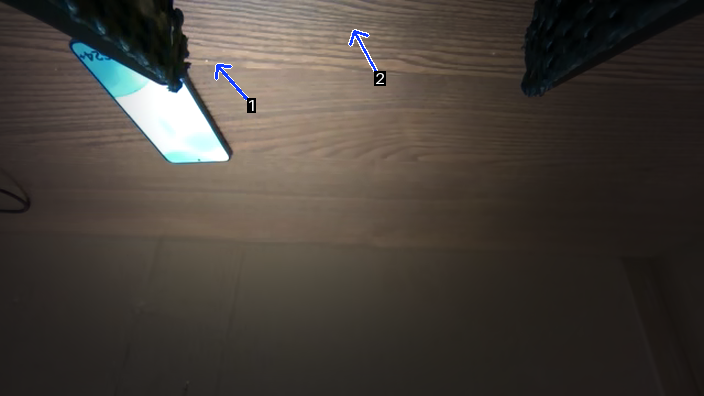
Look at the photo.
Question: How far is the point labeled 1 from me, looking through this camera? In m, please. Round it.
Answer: 0.30 metres or so.

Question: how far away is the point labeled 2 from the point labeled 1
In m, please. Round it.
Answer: Around 0.12 metres.

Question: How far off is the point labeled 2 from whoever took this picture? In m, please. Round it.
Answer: 0.27 metres.

